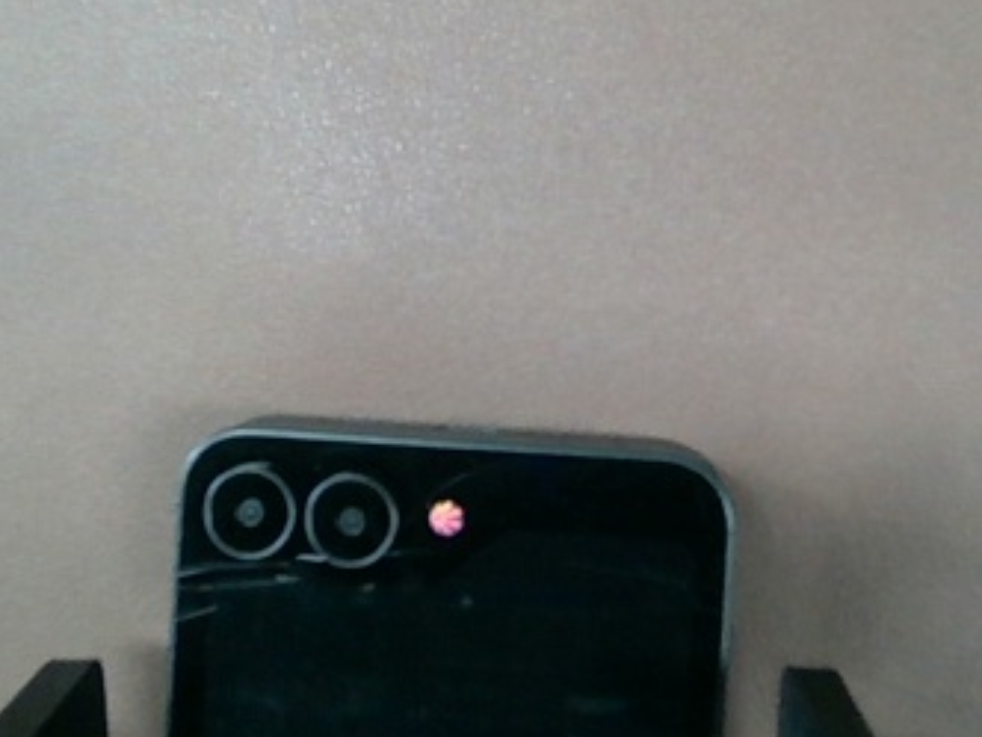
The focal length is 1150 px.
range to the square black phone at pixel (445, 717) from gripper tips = 13 millimeters.
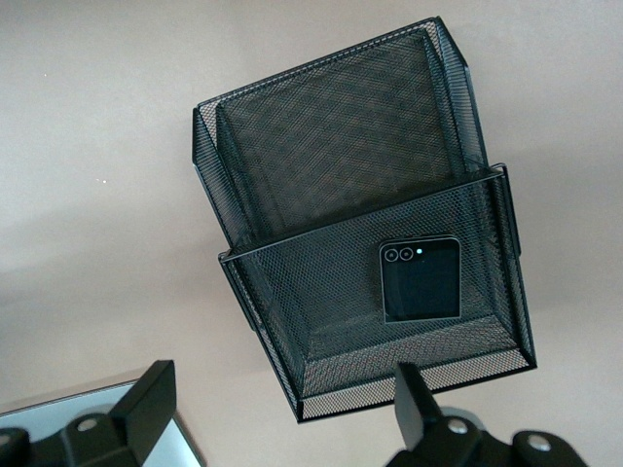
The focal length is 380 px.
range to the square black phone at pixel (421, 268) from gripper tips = 207 millimeters.
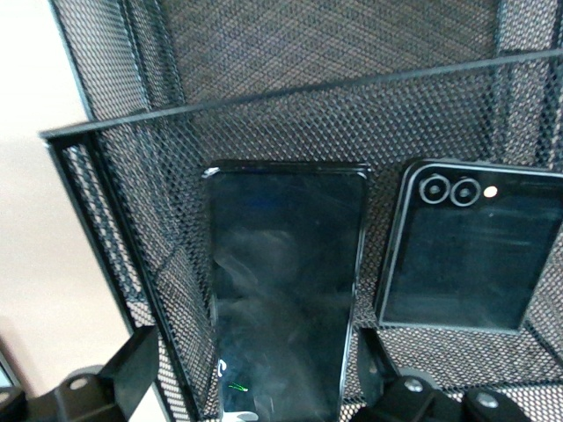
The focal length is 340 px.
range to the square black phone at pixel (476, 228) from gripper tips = 110 millimeters.
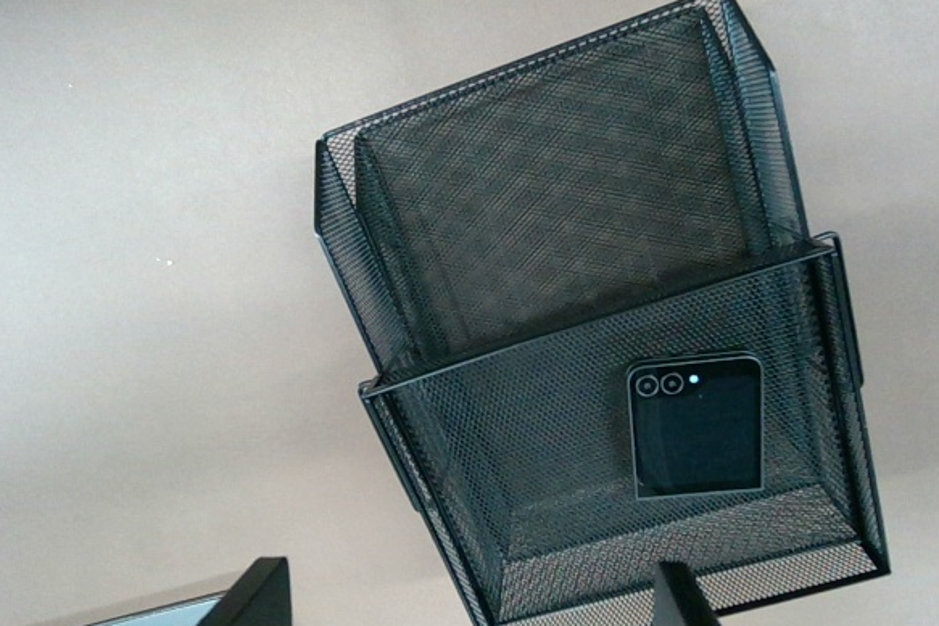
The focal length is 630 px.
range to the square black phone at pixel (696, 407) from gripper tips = 204 millimeters.
